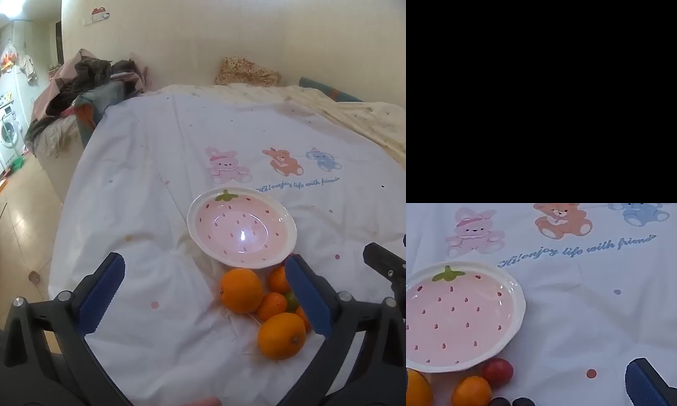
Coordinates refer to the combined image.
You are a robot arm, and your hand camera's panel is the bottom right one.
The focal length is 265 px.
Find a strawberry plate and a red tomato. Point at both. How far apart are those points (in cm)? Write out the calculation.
Strawberry plate: at (450, 318), depth: about 35.3 cm
Red tomato: at (498, 373), depth: about 26.9 cm
Gap across the image: about 8.5 cm
Depth gap = 35.3 - 26.9 = 8.4 cm
Distance = sqrt(gap across the image^2 + depth gap^2) = sqrt(8.5^2 + 8.4^2) = 12.0 cm
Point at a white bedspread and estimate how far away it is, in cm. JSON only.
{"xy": [613, 310], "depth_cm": 32.2}
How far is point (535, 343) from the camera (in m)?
0.30
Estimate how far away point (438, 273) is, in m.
0.40
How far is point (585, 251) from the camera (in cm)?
41.0
